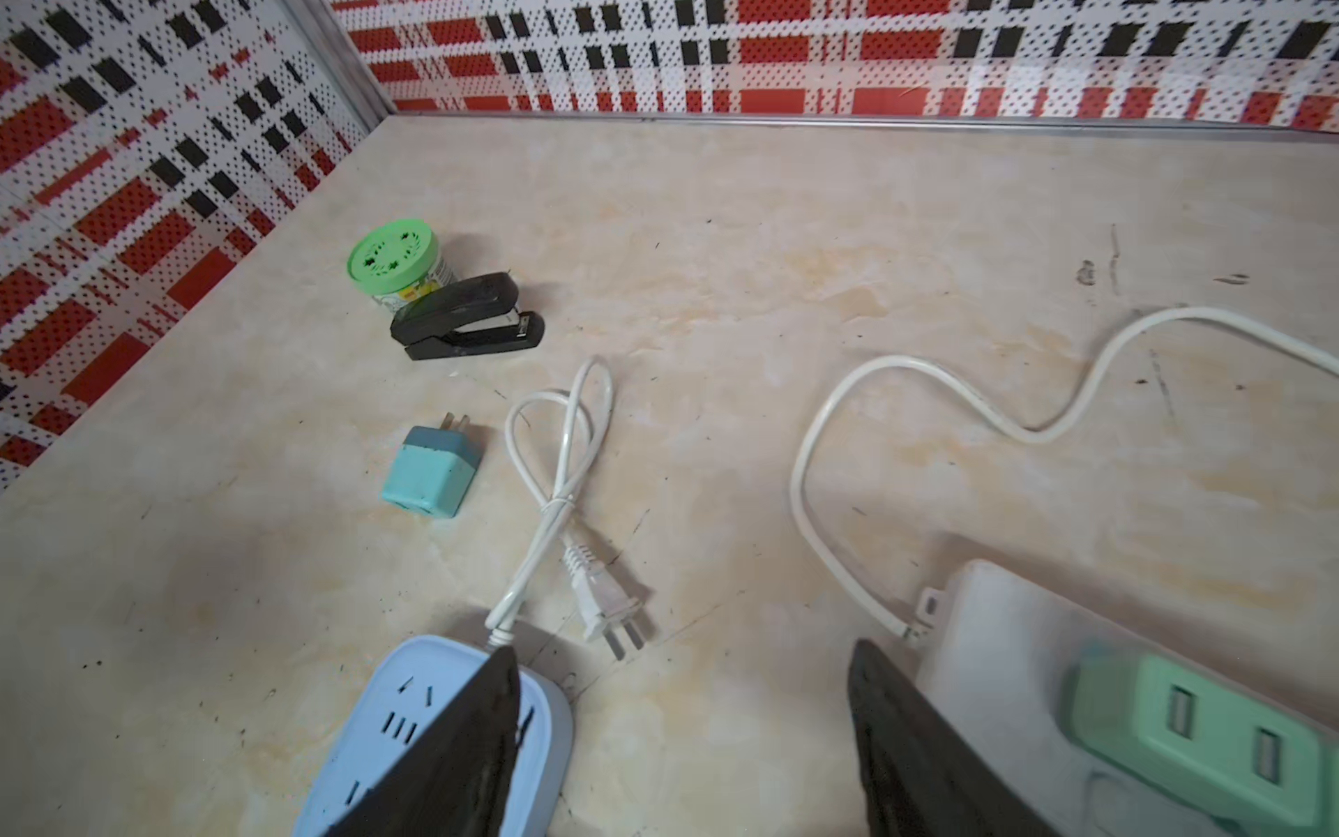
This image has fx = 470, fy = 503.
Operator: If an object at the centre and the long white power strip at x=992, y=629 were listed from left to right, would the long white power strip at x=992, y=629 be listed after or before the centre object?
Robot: after
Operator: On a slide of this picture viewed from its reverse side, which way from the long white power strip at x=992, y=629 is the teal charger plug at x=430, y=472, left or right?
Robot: right
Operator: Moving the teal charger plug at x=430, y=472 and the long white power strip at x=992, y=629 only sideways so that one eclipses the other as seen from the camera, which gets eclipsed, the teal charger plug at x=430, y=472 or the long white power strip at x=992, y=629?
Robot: the teal charger plug
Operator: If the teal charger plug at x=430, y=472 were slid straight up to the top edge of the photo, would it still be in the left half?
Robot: yes
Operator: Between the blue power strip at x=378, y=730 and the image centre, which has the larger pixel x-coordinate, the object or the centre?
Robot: the centre
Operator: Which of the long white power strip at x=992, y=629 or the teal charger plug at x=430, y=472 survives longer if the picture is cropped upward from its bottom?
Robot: the teal charger plug
